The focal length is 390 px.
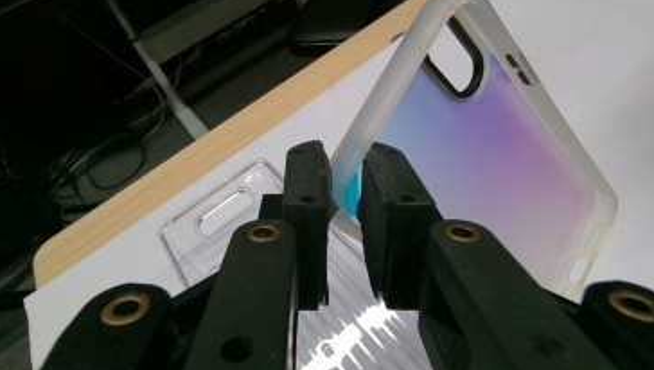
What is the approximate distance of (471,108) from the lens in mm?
152

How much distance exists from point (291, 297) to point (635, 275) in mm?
287

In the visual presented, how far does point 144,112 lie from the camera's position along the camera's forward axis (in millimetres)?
1777

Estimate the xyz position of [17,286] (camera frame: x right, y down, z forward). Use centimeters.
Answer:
(-104.3, 34.2, 127.6)

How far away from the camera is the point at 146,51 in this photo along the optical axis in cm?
148.1

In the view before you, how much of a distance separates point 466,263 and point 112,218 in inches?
18.77

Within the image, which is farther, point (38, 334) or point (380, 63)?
point (380, 63)

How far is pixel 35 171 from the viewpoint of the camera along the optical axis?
1589 millimetres

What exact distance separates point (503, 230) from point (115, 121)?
1794mm

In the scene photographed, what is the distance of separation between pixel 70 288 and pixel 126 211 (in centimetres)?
10.8

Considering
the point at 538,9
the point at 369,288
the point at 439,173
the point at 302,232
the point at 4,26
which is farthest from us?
the point at 4,26

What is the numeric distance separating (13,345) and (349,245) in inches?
53.56

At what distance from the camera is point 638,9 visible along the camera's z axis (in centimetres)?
42.5

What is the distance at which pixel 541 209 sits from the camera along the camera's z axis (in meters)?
0.177

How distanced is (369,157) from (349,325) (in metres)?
0.208

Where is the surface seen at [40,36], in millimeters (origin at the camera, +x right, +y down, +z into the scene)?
(-1022, -529, 1334)

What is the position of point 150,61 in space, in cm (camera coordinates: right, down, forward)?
(-70.1, -48.8, 150.3)

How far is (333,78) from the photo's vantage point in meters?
0.516

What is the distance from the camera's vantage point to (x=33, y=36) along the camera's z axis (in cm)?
133.0

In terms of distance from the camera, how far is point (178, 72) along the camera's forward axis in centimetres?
171.9

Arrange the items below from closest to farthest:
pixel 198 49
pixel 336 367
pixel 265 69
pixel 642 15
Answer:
pixel 336 367, pixel 642 15, pixel 265 69, pixel 198 49

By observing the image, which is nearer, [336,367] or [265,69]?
[336,367]

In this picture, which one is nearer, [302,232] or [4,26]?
[302,232]
